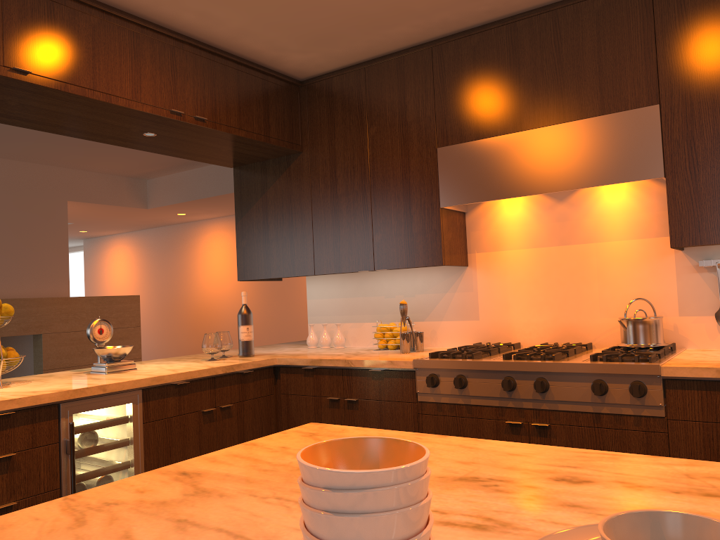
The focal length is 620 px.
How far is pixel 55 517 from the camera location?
3.08ft

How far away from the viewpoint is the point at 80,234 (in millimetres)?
11149

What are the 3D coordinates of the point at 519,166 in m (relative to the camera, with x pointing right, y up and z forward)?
(0.78, 0.50, 3.04)

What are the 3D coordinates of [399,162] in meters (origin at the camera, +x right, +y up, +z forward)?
(0.22, 0.59, 3.43)

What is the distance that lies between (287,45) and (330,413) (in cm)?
197

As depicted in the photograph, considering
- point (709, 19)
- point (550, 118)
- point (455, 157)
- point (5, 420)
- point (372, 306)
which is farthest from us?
point (372, 306)

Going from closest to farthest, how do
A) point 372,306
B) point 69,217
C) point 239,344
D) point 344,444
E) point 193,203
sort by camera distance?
1. point 344,444
2. point 239,344
3. point 372,306
4. point 193,203
5. point 69,217

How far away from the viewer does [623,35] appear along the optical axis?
2772mm

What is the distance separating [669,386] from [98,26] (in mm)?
2782

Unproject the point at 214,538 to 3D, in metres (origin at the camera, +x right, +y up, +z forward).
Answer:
(-0.19, -0.36, 0.82)

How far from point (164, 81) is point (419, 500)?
283 centimetres

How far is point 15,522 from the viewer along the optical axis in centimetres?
93

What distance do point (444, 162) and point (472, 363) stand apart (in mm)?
1098

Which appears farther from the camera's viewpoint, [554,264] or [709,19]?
[554,264]

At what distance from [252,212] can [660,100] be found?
8.08ft

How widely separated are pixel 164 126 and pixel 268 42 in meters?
0.71

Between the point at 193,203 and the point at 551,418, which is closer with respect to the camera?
the point at 551,418

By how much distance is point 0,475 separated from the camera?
2265 mm

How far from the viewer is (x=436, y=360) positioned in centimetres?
287

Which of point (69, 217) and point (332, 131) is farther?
point (69, 217)

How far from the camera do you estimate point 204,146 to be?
359 cm

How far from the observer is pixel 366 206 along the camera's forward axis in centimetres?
356

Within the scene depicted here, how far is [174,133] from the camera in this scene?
10.8 feet
